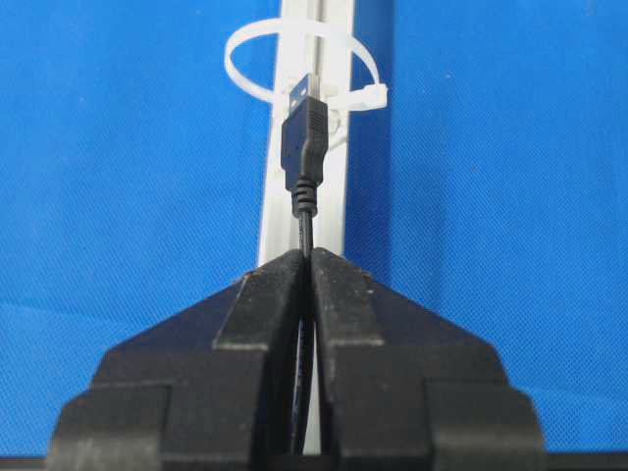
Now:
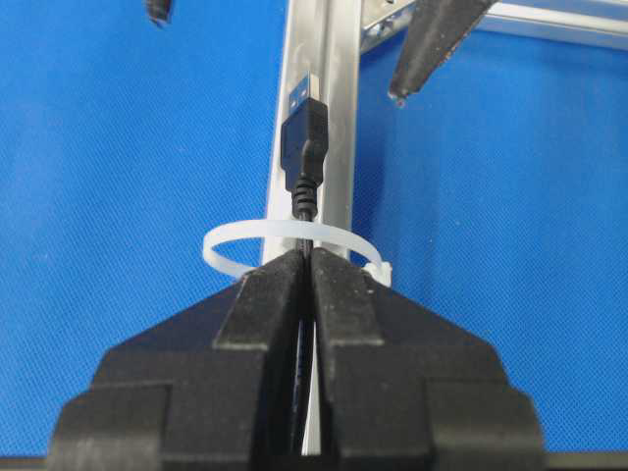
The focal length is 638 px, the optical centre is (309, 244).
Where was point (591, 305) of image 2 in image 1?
[565, 147]
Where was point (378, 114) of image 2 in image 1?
out of view
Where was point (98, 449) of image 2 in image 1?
on the gripper
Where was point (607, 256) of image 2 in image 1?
[582, 107]
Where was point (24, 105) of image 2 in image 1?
out of view
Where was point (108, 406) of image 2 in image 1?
on the gripper
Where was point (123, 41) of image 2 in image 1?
out of view
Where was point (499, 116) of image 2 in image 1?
out of view
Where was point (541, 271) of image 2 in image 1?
[521, 118]
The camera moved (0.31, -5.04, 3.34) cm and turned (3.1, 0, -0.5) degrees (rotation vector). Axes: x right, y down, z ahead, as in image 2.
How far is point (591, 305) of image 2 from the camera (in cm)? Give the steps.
In image 1: (565, 147)
Lens distortion: small
With the camera's turn undone = (565, 147) rotated by (-3.1, 0, 0.5) degrees = (564, 184)
Disparity in y = 184 - 305 = -121 px
Pixels from centre = 184 - 244 = -60 px
Depth = (focal length × move down - pixels from centre × move ahead) / disparity = (638 × (-5.04) - (-60) × 3.34) / (-121) = (-3215.52 - (-200.4)) / (-121) = -3015.12 / (-121) = 24.9 cm
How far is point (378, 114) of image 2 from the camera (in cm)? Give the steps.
In image 1: out of view, so can't triangulate
Estimated depth ≈ 27.5 cm
